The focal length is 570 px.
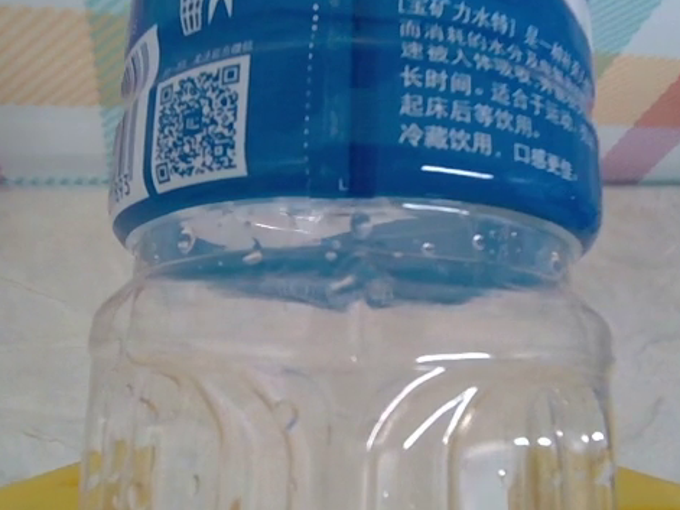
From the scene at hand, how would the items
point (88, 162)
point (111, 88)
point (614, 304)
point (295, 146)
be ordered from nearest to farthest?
point (295, 146) < point (111, 88) < point (88, 162) < point (614, 304)

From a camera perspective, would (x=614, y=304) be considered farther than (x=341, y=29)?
Yes

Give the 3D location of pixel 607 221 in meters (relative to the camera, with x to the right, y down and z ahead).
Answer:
(0.297, -0.037, 0.636)

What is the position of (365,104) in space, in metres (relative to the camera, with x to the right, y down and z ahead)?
(0.003, -0.019, 0.071)

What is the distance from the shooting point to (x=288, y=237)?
7.1 cm

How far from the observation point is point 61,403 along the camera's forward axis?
398 millimetres

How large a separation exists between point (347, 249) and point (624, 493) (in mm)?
49

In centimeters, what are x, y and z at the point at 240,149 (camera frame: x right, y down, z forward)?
(-1.3, -1.3, 7.2)

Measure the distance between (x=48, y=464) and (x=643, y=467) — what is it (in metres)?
0.477

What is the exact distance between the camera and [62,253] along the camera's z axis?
45.6 centimetres

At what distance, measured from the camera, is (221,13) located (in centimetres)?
7.5

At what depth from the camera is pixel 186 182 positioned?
0.244 feet

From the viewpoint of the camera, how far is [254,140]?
71mm

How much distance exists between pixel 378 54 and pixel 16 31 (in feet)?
1.300

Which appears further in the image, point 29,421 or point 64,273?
point 64,273

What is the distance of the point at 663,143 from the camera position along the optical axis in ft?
2.117

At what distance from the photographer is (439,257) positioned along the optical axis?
7.2 cm

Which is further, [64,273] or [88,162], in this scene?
[88,162]

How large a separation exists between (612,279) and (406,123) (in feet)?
1.946

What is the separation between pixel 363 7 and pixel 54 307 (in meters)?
0.430

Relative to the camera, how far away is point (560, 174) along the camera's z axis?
0.259ft

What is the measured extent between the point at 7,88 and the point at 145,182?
415 millimetres

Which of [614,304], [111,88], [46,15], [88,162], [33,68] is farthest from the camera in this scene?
[614,304]
